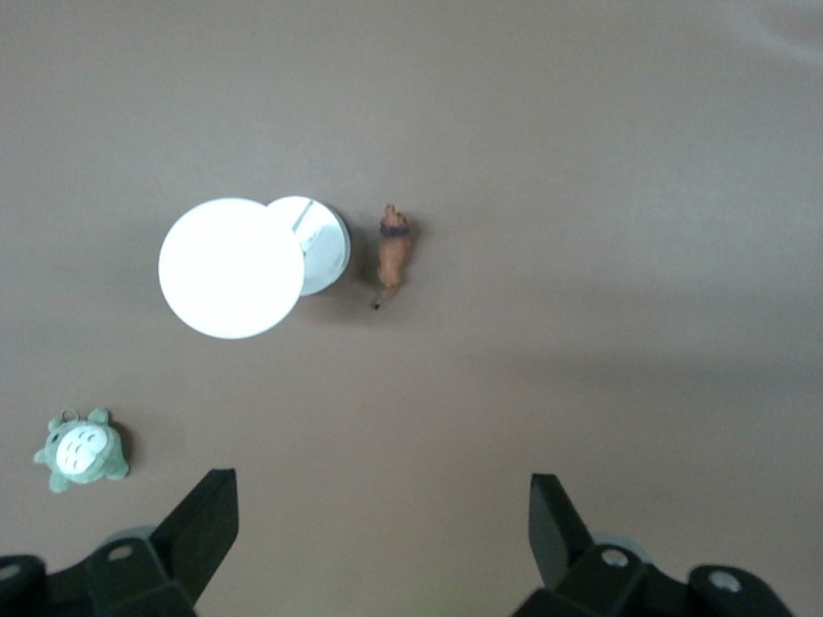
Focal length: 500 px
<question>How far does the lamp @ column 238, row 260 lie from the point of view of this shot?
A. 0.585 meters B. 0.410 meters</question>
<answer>B</answer>
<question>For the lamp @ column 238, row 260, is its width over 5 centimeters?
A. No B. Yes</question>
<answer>B</answer>
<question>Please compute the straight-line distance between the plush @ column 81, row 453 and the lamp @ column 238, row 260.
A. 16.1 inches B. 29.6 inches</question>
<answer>A</answer>
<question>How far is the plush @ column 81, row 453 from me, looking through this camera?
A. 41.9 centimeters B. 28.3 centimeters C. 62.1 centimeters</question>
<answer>C</answer>
